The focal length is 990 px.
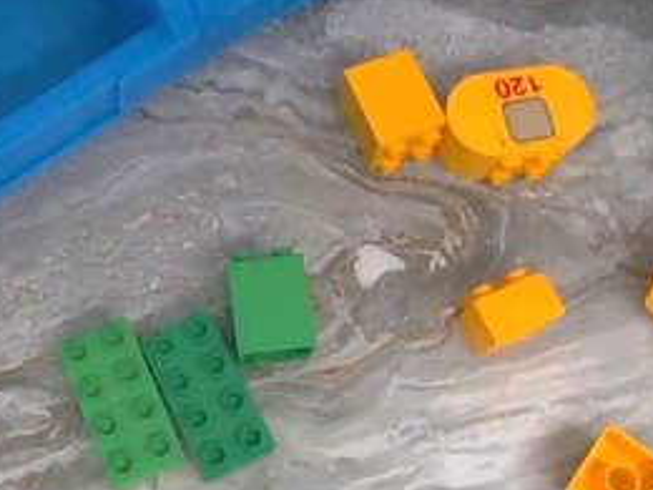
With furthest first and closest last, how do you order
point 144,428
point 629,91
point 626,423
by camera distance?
point 629,91, point 626,423, point 144,428

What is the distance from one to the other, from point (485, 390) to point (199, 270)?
0.430 feet

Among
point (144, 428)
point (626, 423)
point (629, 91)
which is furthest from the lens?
point (629, 91)

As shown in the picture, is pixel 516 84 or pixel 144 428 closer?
pixel 144 428

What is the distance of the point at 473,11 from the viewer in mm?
487

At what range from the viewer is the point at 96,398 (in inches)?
15.51

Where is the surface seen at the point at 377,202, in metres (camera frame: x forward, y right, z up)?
(0.453, 0.022, 0.020)

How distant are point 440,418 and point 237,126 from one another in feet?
0.513

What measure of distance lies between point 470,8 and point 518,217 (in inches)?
4.18

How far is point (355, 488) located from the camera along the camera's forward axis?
0.416m

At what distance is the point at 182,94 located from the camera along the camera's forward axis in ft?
1.503

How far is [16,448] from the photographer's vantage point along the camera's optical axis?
0.404 metres

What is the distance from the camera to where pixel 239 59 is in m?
0.466

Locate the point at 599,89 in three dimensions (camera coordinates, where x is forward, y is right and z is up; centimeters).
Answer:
(48.1, 12.4, 7.3)

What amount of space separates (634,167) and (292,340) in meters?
0.183

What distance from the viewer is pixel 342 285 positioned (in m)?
0.440

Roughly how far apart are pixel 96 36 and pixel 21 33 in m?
0.037

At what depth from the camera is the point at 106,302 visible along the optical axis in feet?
1.398

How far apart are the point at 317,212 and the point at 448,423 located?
10.6cm

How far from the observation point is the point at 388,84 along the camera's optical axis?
43.6 cm

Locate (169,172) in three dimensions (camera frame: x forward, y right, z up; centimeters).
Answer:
(44.6, -7.2, 3.3)
